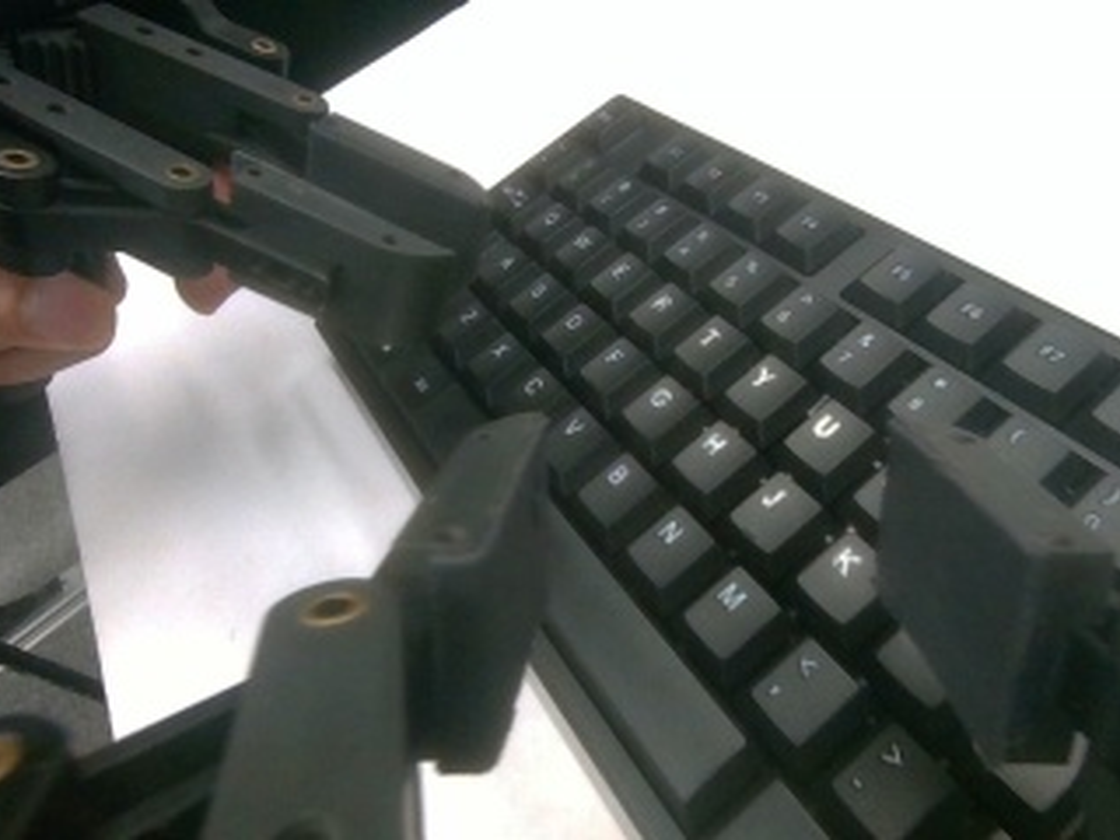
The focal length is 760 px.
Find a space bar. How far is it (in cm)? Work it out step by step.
Position in the image: (680, 736)
Edges: (594, 691), (661, 640)
Size in pixels = √((661 - 594)² + (691 - 640)²) = 84 px
Actual size ≈ 1.5 cm
Distance = focal length · actual size / size in pixels = 760 · 1.5 / 84 = 13.6 cm
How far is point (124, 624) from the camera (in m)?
0.207
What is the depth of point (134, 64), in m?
0.162
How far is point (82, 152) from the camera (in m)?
0.133
